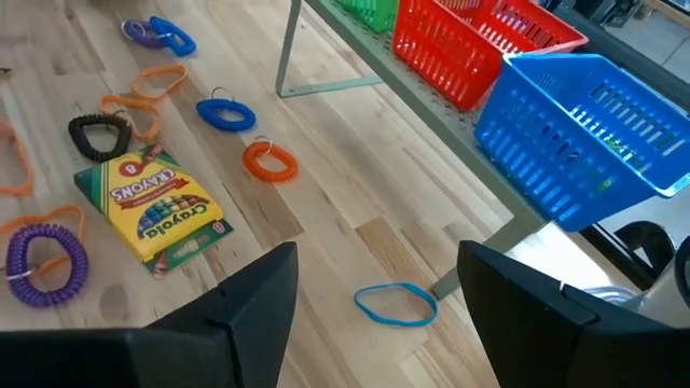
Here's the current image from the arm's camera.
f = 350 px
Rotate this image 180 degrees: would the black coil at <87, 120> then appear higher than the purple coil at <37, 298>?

no

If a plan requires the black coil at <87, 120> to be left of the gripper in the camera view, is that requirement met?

yes

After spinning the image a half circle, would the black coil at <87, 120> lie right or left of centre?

right

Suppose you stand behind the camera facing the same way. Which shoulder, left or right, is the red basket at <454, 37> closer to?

right

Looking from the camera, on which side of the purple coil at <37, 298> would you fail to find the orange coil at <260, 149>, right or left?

left

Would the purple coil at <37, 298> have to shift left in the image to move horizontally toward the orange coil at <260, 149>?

no

